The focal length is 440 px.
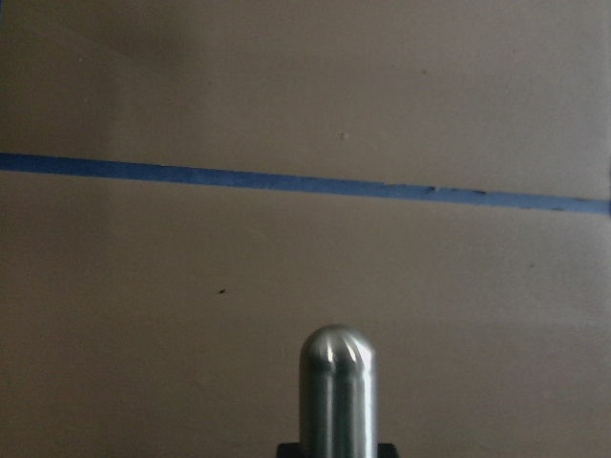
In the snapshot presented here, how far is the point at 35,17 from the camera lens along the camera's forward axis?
25.2 centimetres

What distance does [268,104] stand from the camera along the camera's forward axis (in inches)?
10.64

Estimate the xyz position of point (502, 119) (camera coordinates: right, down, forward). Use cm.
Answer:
(13.1, -7.5, 29.6)

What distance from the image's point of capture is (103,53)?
0.257 metres

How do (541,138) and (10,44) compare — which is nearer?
(10,44)

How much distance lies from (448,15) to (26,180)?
11.01 inches

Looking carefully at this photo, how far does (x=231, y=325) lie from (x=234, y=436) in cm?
6.2

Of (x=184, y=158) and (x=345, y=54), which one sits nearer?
(x=184, y=158)

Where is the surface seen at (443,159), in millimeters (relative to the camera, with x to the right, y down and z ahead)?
(89, -46, 286)

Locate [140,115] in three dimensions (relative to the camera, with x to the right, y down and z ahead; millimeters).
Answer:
(-96, -67, 257)

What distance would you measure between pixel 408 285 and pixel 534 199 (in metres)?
0.106

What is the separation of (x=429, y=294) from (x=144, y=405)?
7.00 inches

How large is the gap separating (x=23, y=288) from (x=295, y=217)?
0.154 m

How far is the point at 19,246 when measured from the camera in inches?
9.48

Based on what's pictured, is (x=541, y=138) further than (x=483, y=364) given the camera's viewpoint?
Yes

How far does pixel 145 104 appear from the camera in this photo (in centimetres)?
25.8

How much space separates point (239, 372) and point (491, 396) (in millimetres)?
158

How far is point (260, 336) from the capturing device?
0.258 m

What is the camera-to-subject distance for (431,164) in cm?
28.5

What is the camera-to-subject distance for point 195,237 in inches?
10.10

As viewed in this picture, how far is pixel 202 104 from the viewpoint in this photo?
26.4 cm
